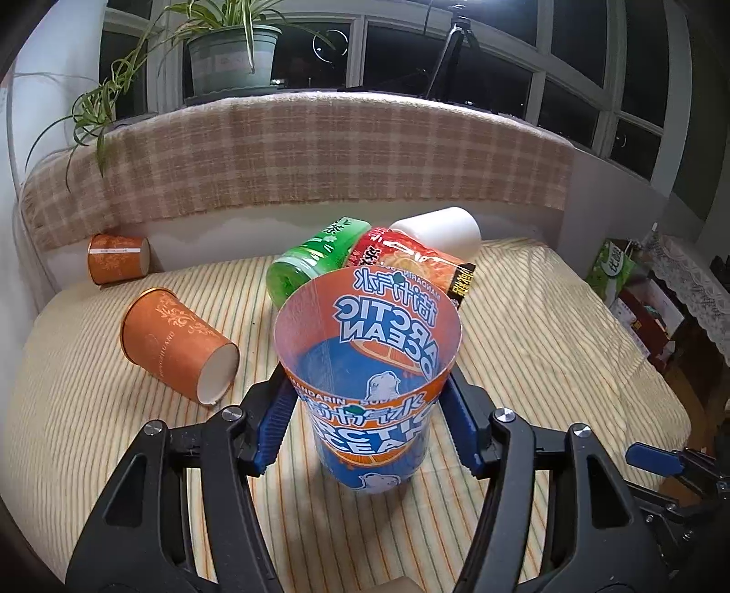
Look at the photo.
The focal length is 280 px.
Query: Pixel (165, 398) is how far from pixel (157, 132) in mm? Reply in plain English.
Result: My estimate is 272 millimeters.
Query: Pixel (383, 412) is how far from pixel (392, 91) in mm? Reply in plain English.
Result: My estimate is 1103 millimeters.
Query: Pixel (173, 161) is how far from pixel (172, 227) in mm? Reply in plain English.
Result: My estimate is 87 millimeters.
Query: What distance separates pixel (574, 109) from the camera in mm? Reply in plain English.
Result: Roughly 974 millimeters.
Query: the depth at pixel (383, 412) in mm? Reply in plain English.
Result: I'd estimate 78 millimeters.
